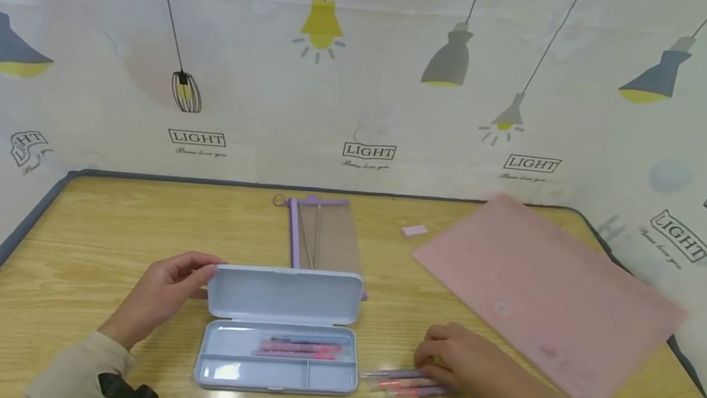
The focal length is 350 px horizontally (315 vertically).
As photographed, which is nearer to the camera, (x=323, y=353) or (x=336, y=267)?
(x=323, y=353)

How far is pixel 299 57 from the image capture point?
0.491 meters

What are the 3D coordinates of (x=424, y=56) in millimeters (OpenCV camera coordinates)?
(97, -218, 517)

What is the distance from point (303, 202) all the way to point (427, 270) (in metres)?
0.254

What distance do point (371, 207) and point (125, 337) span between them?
456mm

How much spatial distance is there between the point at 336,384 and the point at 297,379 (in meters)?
0.049

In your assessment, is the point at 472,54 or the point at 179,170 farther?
the point at 179,170

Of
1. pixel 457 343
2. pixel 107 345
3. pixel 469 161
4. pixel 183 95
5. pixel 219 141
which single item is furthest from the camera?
pixel 469 161

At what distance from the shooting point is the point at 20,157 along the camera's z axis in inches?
19.17

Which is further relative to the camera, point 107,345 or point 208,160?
point 208,160

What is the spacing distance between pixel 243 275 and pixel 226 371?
132mm

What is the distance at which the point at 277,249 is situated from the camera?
0.568 m

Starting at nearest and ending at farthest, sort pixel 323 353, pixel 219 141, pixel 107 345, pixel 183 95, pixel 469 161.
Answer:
pixel 107 345 → pixel 323 353 → pixel 183 95 → pixel 219 141 → pixel 469 161

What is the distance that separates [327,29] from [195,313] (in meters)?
0.464

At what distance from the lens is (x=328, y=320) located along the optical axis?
475 mm

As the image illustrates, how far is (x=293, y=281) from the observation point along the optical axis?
17.53 inches

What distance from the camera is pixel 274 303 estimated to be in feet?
1.495

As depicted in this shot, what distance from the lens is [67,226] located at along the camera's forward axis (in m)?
0.543

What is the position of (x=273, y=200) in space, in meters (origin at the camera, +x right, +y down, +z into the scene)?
(-0.150, 0.003, 0.650)

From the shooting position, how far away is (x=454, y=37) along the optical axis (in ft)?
1.651

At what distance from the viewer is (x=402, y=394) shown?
0.435 m

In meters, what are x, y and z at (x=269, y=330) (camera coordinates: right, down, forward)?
(-0.113, 0.197, 0.459)

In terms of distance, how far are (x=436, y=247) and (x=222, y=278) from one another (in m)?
0.365
